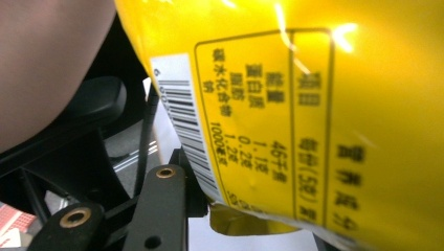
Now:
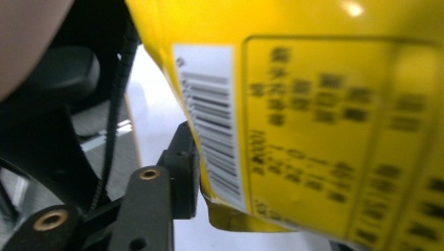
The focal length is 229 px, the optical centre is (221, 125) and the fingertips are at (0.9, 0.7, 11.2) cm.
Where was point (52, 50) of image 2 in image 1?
[88, 81]
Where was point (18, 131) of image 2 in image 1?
[60, 155]
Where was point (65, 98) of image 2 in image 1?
[98, 122]
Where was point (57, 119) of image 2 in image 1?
[91, 143]
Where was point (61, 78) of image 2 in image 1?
[94, 105]
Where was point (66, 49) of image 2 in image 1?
[98, 80]
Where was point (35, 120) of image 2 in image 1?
[73, 144]
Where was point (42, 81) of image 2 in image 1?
[78, 108]
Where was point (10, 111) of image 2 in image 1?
[54, 137]
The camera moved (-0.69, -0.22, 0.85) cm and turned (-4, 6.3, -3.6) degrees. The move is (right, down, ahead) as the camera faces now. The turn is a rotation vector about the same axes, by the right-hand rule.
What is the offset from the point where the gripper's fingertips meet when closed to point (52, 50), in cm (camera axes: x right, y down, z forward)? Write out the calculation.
Same point in image 1: (88, 81)
Lens distortion: small
With the camera's turn undone = (88, 81) rotated by (4, -6.3, 3.6) degrees = (53, 50)
Disparity in x = 53 - 52 = 1 px, too small to triangulate
Estimated depth ≈ 24.0 cm
Right of the camera ≈ -17.9 cm
Down from the camera ≈ -7.9 cm
Offset = (right, down, depth) - fingertips = (-17.9, -7.9, 24.0) - (0.9, 0.7, 11.2) = (-18.8, -8.6, 12.8) cm
Is that point where the fingertips would close? no
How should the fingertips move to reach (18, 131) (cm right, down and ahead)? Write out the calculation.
Same point in image 1: (60, 155)
Lens distortion: small
With the camera's turn undone = (60, 155) rotated by (4, -6.3, 3.6) degrees = (19, 129)
Disparity in y = 129 - 131 = -2 px, too small to triangulate
Estimated depth ≈ 23.0 cm
Right of the camera ≈ -20.7 cm
Down from the camera ≈ 0.6 cm
Offset = (right, down, depth) - fingertips = (-20.7, 0.6, 23.0) - (0.9, 0.7, 11.2) = (-21.6, -0.1, 11.8) cm
Is that point where the fingertips would close? no
